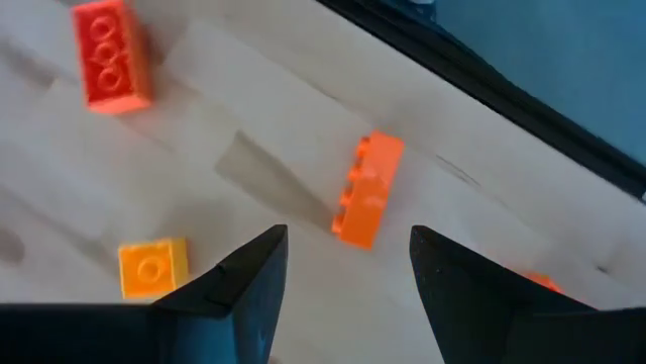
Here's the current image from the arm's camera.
Does the hand's line of travel pass the orange block @ (367, 189) at a distance of 0.7 cm or less? Answer yes or no.
No
How far must the end effector move forward until its tips are level with the orange block @ (367, 189)? Reply in plain English.
7.8 cm in the pointing direction.
